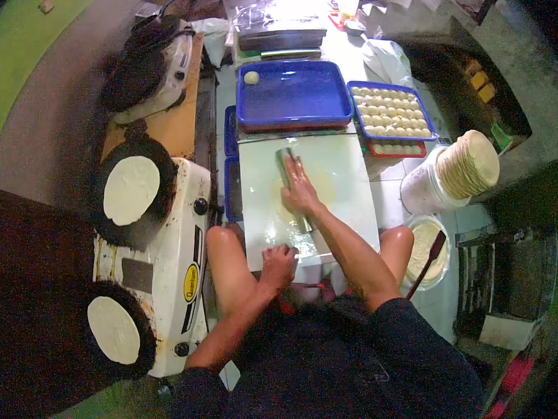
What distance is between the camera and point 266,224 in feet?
2.026

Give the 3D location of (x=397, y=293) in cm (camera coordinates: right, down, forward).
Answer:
(20.3, 14.1, 30.5)

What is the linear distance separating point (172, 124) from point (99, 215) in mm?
415

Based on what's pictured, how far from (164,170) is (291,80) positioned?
1.669 feet

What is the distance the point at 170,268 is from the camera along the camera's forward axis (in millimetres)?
506

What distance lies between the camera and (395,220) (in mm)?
1046

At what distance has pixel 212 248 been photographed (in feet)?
1.884

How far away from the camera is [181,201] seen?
1.793ft

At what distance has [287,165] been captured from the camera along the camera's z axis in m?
0.575

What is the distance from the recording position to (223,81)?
1.211m

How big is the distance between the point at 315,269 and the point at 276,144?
2.107ft

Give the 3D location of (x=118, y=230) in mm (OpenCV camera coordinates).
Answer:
(-484, 63, 517)

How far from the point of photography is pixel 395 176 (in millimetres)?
1096

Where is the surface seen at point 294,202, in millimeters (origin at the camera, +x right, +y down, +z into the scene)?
(37, -17, 527)

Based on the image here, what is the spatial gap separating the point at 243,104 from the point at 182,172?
0.976 feet

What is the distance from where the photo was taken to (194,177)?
580 millimetres

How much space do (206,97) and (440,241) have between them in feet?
4.953

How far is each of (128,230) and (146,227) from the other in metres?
0.071
